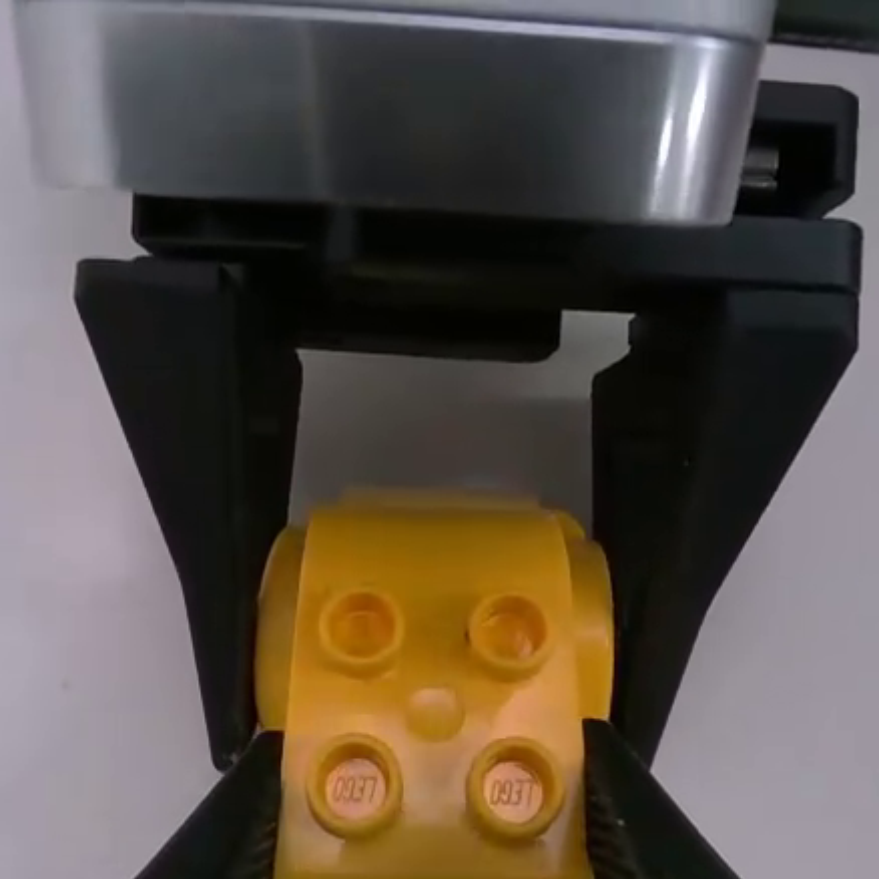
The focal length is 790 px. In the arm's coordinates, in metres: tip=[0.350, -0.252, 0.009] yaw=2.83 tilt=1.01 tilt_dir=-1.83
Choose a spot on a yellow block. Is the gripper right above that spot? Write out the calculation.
Yellow block: at (438, 717)
Where the gripper would land: (430, 773)
Offset right in the image ≈ 0.002 m
Offset up in the image ≈ 0.003 m
Image right, in the arm's axes = (cos(yaw), sin(yaw)) = (cos(2.83), sin(2.83)) = (-0.952, 0.307)
Image up, in the arm's axes = (-sin(yaw), cos(yaw)) = (-0.307, -0.952)
Move = offset right × image right + offset up × image up = 0.002 × (-0.952, 0.307) + 0.003 × (-0.307, -0.952) = (-0.003, -0.002) m
Goal = tip + move = (0.350, -0.252) + (-0.003, -0.002) = (0.347, -0.254) m
Length of the move = √((-0.003)² + (-0.002)²) = 0.004 m
Lined up (within 0.02 m)? 0.004 < 0.02, so yes
